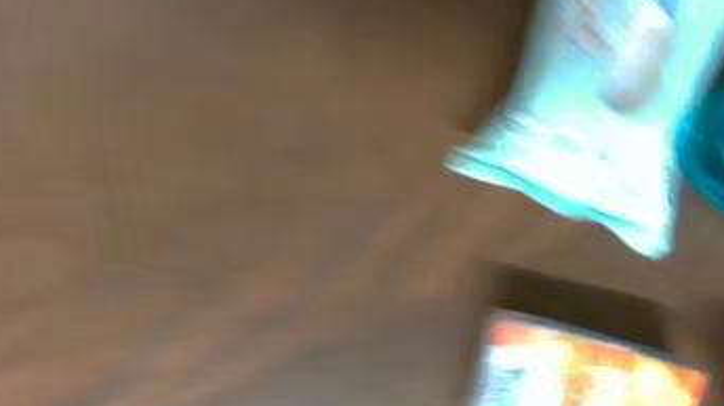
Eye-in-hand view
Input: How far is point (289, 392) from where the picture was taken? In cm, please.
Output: 28.4
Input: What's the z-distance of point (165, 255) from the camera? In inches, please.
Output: 11.6
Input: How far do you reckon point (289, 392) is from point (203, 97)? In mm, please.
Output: 133
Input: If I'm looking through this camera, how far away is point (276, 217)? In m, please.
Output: 0.294
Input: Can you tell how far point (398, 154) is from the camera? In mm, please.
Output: 293
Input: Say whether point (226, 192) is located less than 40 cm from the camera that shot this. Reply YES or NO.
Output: YES
